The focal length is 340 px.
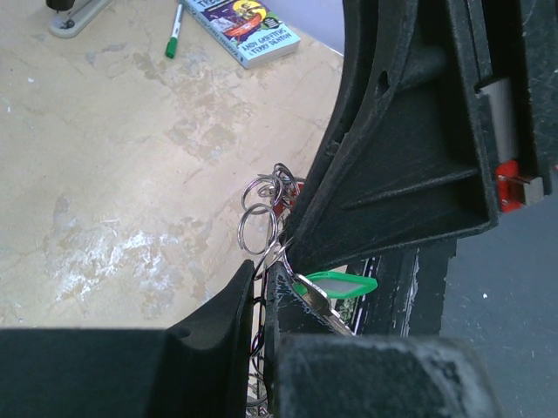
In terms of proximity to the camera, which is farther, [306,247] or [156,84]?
[156,84]

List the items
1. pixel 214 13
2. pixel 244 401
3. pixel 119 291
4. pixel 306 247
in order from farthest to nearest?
pixel 214 13 → pixel 119 291 → pixel 306 247 → pixel 244 401

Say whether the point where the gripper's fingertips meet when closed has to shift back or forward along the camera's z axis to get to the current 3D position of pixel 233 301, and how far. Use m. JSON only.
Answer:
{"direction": "back", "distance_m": 0.053}

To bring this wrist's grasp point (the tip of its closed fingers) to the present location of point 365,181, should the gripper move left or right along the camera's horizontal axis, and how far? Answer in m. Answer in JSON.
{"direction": "right", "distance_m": 0.038}

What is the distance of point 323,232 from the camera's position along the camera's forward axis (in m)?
0.133

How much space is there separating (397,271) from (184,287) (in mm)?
279

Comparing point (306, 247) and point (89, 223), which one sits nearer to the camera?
point (306, 247)

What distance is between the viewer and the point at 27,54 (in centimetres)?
45.1

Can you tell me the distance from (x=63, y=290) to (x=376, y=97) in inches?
13.84

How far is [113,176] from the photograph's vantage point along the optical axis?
15.99 inches

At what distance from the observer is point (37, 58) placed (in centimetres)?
45.3

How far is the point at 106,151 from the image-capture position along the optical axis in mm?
419

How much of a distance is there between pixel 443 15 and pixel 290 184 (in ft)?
0.326

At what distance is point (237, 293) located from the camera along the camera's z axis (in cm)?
10.2

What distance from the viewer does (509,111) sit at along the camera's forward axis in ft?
0.349

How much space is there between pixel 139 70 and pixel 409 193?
496mm

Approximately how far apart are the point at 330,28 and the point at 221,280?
591 mm

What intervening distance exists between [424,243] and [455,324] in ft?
1.271

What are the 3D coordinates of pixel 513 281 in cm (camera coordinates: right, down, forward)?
(35.3, 10.7, 51.5)

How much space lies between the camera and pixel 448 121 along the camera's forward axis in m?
0.114

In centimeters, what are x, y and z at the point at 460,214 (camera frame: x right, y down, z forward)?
(6.7, 0.1, 12.7)

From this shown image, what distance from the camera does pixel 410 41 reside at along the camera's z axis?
0.326ft

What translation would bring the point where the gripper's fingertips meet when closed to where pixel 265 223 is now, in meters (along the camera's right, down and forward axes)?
(-0.015, -0.010, 0.291)

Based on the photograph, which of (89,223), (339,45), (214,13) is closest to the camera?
(89,223)

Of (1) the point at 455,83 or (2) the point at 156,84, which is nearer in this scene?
(1) the point at 455,83

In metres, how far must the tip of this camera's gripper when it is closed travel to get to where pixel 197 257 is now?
0.260

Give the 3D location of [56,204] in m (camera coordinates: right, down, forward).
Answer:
(-0.250, -0.008, 0.369)
